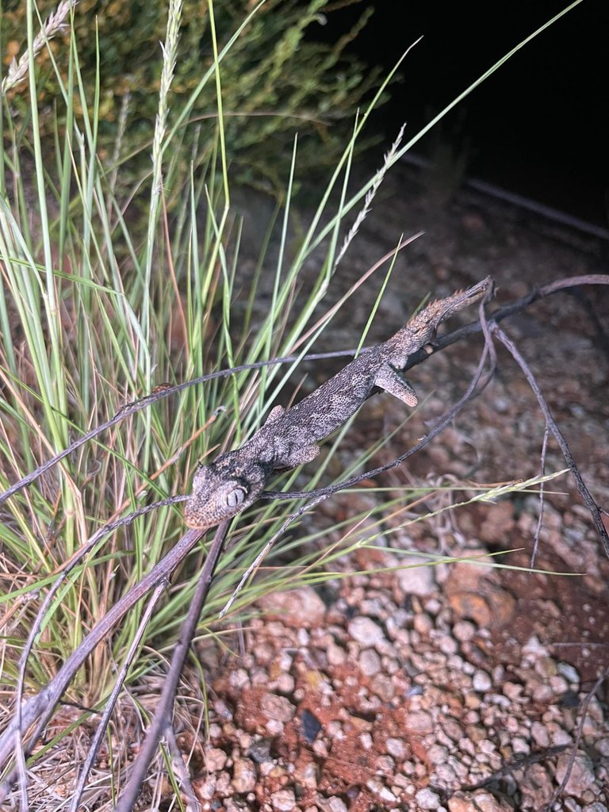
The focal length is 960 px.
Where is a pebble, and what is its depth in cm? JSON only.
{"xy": [296, 606], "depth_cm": 42.9}
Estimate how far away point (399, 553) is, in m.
0.448
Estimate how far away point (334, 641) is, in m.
0.419
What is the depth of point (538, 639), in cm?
42.4
